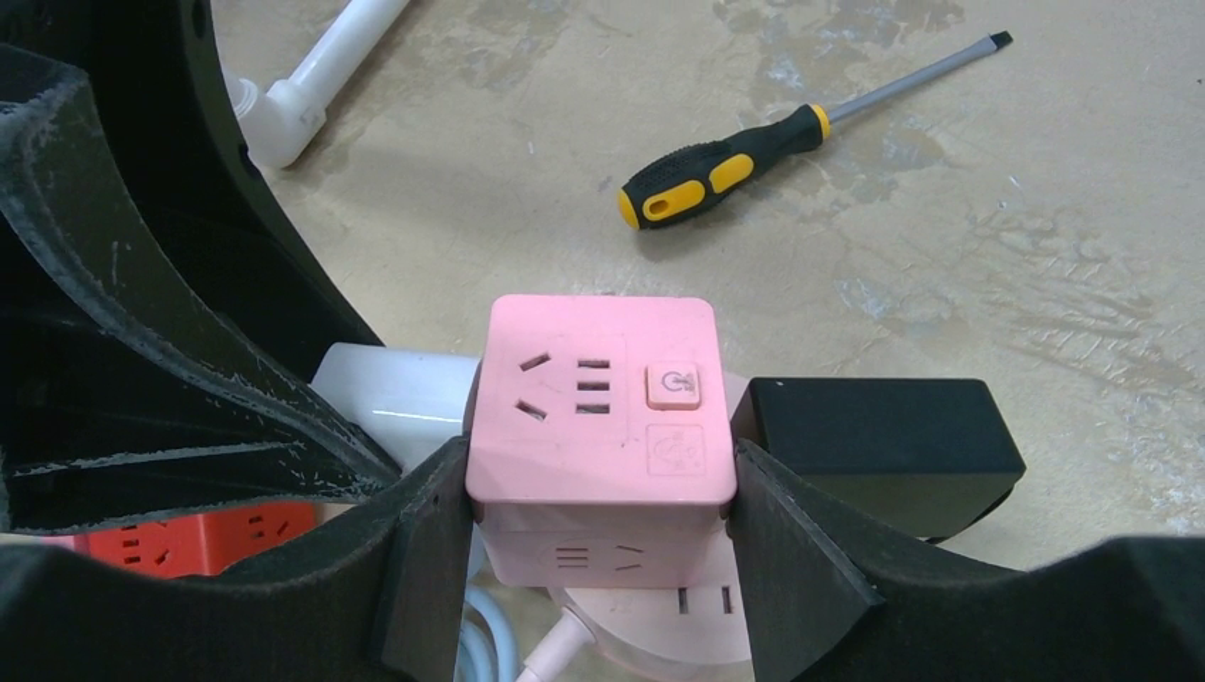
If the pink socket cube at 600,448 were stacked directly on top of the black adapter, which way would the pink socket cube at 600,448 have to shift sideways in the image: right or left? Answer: right
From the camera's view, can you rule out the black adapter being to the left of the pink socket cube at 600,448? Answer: yes
